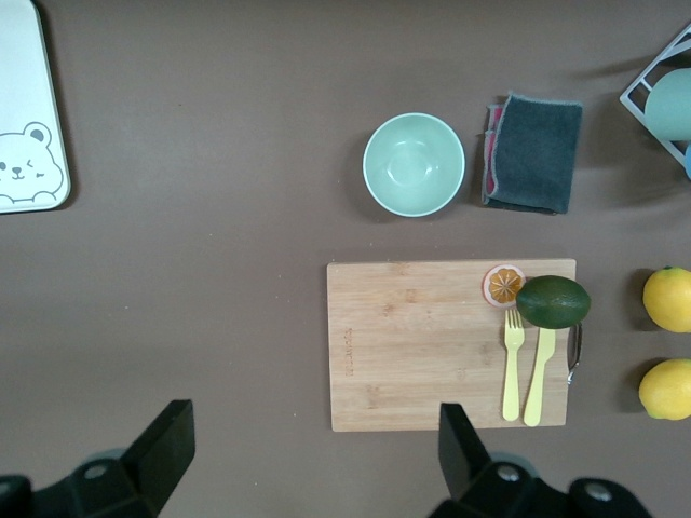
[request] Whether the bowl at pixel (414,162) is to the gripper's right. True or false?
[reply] True
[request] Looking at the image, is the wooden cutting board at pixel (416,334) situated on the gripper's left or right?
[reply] Right
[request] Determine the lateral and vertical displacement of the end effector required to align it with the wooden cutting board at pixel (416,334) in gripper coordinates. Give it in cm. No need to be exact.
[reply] Right 11 centimetres, then down 8 centimetres
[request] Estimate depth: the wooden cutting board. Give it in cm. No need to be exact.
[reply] 56 centimetres
